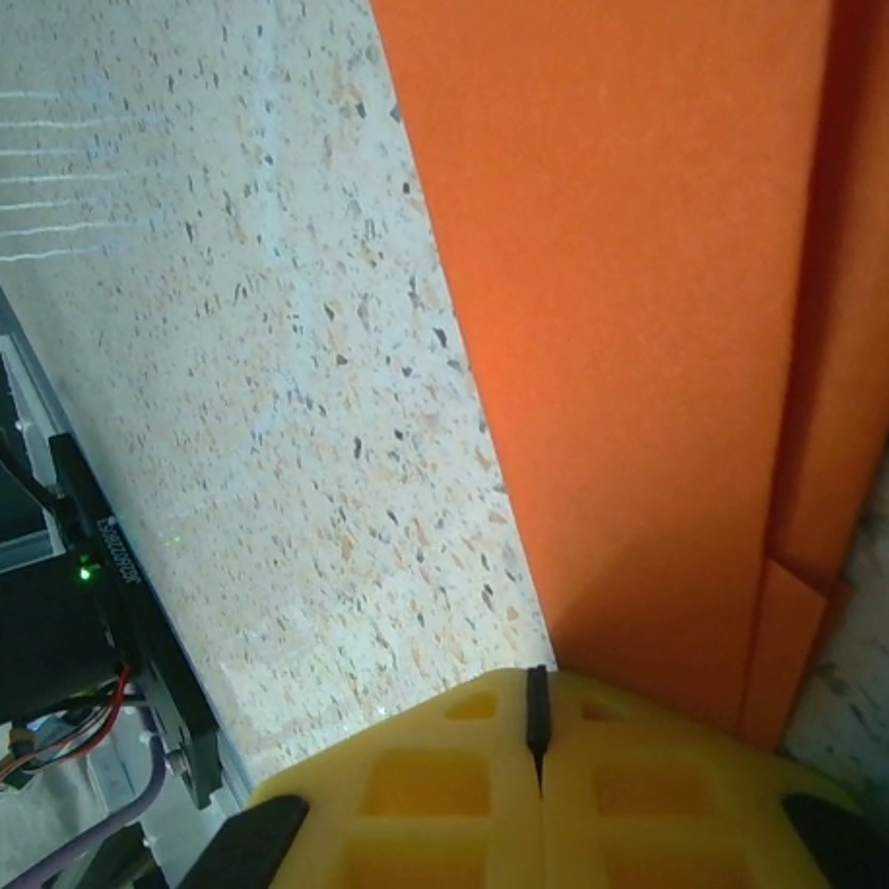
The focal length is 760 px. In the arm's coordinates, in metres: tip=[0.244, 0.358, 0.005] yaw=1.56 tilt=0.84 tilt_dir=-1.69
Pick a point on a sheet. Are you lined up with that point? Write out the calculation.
Sheet: at (668, 307)
Where the gripper would land if lowered vertically: (565, 700)
Offset right in the picture: about 0.016 m
Offset up in the picture: about 0.052 m
Picture right, in the arm's axes = (cos(yaw), sin(yaw)) = (cos(1.56), sin(1.56)) = (0.011, 1.000)
Picture up, in the arm's axes = (-sin(yaw), cos(yaw)) = (-1.000, 0.011)
Move = offset right * picture right + offset up * picture up = 0.016 * (0.011, 1.000) + 0.052 * (-1.000, 0.011) = (-0.052, 0.017) m
Goal = tip + move = (0.244, 0.358) + (-0.052, 0.017) = (0.192, 0.375) m
Distance to move = sqrt((-0.052)^2 + 0.017^2) = 0.055 m
Lined up (within 0.02 m)? 0.055 >= 0.02, so no
